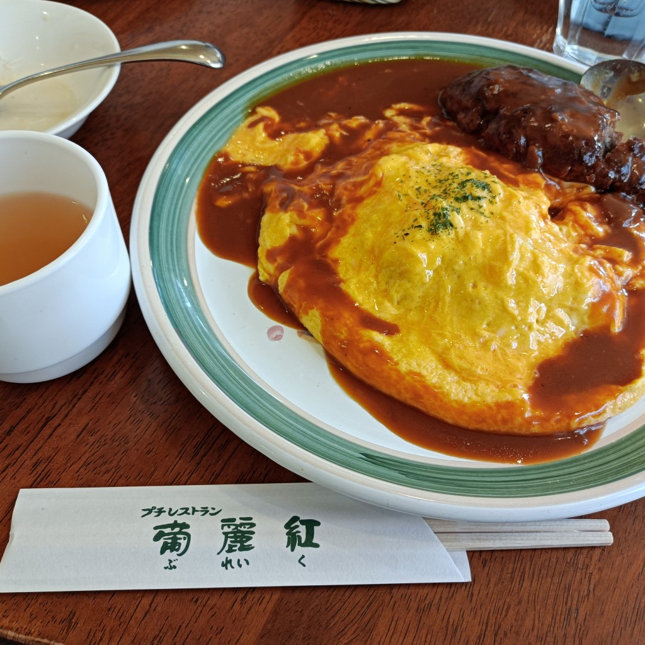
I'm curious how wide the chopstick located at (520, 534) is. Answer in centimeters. 0.9cm.
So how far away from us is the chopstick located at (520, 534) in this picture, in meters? 0.293m.
